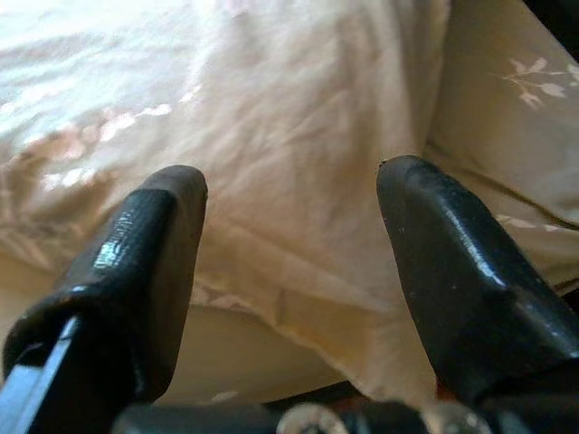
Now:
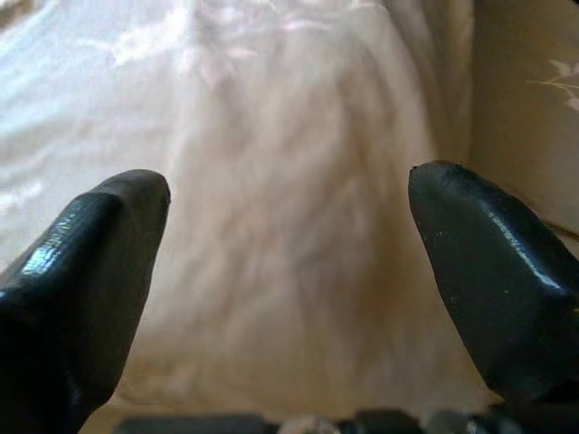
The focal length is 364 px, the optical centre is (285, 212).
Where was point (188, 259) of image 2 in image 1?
[208, 138]
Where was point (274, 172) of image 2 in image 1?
[281, 82]
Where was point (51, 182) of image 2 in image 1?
[84, 79]
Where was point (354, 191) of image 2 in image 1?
[342, 101]
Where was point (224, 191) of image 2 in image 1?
[240, 92]
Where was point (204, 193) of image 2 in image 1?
[222, 93]
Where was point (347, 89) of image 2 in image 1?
[344, 28]
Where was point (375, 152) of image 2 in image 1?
[362, 75]
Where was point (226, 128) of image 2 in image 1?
[243, 48]
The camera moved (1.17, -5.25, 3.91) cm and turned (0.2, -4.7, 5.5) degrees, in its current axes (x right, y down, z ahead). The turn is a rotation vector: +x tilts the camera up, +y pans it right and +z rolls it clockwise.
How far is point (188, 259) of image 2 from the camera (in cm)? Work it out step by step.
In image 1: (208, 138)
Lens distortion: small
Without the rotation = (208, 138) rotated by (-0.2, 4.7, -5.5) degrees = (232, 147)
Parallax in y = 147 − 259 = -112 px
Pixels from centre = 147 − 212 = -65 px
Depth = (focal length × move down − pixels from centre × move ahead) ÷ parallax = (364 × (-5.25) − (-65) × 3.91) ÷ (-112) = (-1911 − (-254.15)) ÷ (-112) = -1656.85 ÷ (-112) = 14.8 cm
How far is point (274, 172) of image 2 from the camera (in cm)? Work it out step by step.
In image 1: (281, 82)
Lens distortion: small
Without the rotation = (281, 82) rotated by (-0.2, 4.7, -5.5) degrees = (298, 83)
Parallax in y = 83 − 172 = -89 px
Pixels from centre = 83 − 212 = -129 px
Depth = (focal length × move down − pixels from centre × move ahead) ÷ parallax = (364 × (-5.25) − (-129) × 3.91) ÷ (-89) = (-1911 − (-504.39)) ÷ (-89) = -1406.61 ÷ (-89) = 15.8 cm
